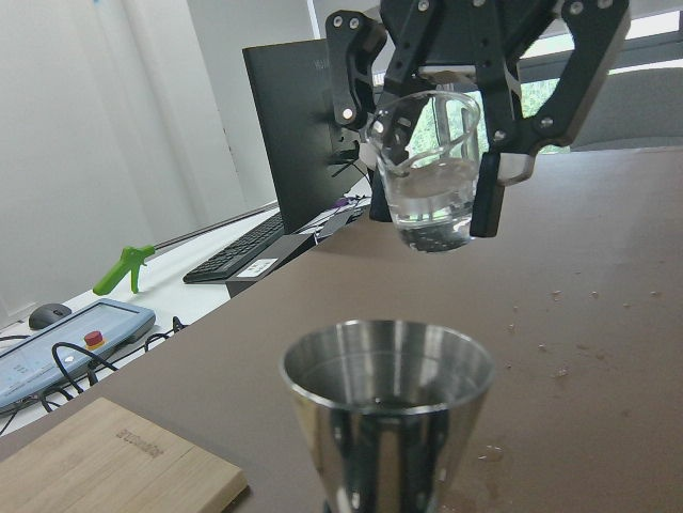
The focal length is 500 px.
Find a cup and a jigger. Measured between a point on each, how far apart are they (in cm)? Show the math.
Cup: pixel (423, 134), depth ≈ 20.8 cm
Jigger: pixel (390, 392), depth ≈ 19.8 cm
Gap in the image plane ≈ 10.7 cm
Depth gap = 20.8 − 19.8 = 1.0 cm
Distance = √(gap in the image plane² + depth gap²) = √(10.7² + 1.0²) = 10.7 cm
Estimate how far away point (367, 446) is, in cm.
14.5
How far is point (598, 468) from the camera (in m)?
0.34
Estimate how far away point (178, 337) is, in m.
0.68
